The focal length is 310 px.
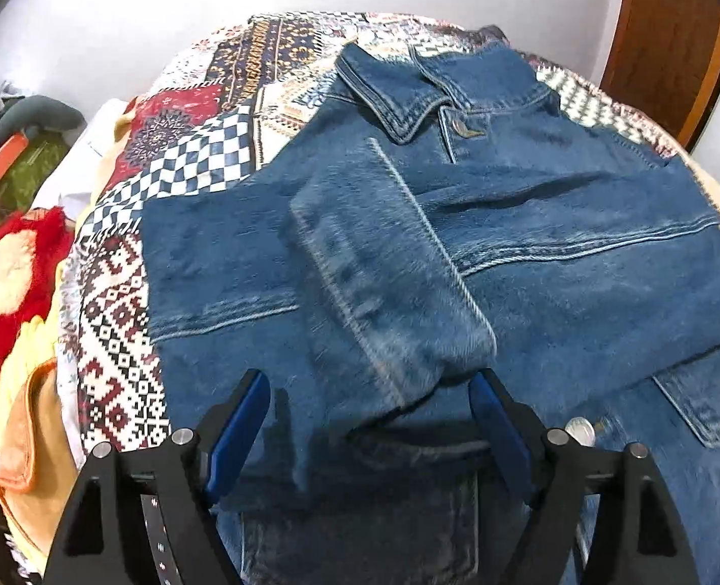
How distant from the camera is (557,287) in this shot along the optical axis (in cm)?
14.0

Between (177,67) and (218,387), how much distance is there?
1.840 ft

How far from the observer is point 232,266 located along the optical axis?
17.1 cm

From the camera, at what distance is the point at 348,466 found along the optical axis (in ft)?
0.402

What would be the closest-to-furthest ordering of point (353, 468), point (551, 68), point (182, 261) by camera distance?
point (353, 468)
point (182, 261)
point (551, 68)

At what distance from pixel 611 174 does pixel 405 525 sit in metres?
0.282

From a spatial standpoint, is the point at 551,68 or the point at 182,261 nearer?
the point at 182,261

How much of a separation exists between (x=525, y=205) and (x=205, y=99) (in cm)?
45.4

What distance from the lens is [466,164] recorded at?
178mm

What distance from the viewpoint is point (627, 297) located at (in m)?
0.133

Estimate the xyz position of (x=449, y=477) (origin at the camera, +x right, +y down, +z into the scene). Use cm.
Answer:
(3.7, 7.7, 10.9)

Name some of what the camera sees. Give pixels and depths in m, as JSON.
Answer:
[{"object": "patchwork blanket", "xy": [117, 290], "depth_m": 0.206}, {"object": "collar", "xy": [395, 98], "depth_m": 0.184}, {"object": "blue denim jacket", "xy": [546, 250], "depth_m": 0.150}]

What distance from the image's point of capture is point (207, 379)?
0.149 m

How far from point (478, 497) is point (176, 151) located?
1.190 ft

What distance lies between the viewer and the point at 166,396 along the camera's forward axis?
0.148 meters

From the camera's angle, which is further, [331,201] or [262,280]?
[262,280]

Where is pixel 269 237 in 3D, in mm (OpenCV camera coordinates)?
(-53, -32, 173)

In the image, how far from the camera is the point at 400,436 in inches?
4.69
